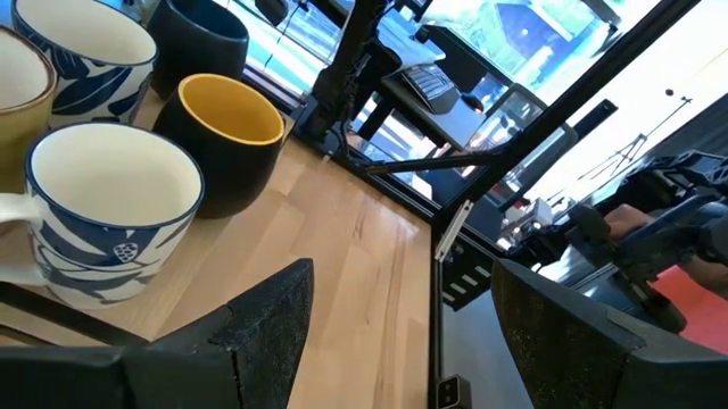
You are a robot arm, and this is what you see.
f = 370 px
### Would turning the camera right reduce the error in centring the blue-patterned mug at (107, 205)?
no

### With pixel x growing to the right, is the gripper's x-coordinate larger or smaller than the blue-patterned mug's in the camera image?
larger

